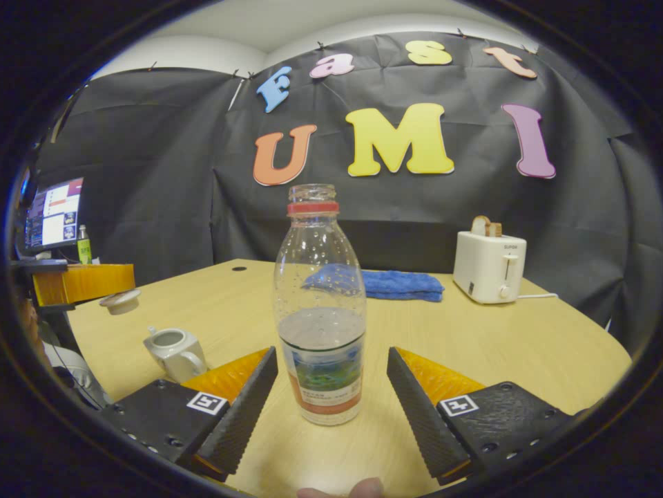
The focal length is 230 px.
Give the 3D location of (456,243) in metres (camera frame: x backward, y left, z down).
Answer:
(-0.589, -0.360, -0.028)

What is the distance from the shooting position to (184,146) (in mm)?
841

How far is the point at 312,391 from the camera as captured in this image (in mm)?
129

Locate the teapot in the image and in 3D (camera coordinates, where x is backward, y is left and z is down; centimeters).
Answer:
(175, 351), at (-15.5, 15.0, 10.5)

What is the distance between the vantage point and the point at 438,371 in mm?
96

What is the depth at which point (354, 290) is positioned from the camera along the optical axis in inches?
5.00

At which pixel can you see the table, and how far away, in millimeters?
(514, 346), 223 millimeters

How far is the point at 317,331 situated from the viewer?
119 mm

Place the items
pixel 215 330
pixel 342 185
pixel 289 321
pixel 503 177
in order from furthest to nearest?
1. pixel 342 185
2. pixel 503 177
3. pixel 215 330
4. pixel 289 321

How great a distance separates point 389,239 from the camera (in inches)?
26.27

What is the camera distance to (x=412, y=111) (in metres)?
0.58

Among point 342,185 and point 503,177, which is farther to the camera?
point 342,185

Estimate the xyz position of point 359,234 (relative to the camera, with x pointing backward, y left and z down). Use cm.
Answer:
(-69.8, -8.7, -5.1)

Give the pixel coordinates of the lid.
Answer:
[119,301]

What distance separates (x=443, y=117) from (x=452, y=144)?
11.9 cm

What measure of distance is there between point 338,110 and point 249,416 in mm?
922

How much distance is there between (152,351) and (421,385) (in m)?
0.24

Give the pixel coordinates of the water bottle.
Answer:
(321,311)

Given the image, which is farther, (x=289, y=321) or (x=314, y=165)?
(x=314, y=165)

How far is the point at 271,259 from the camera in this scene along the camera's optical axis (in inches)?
33.99

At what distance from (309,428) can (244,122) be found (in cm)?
117.7
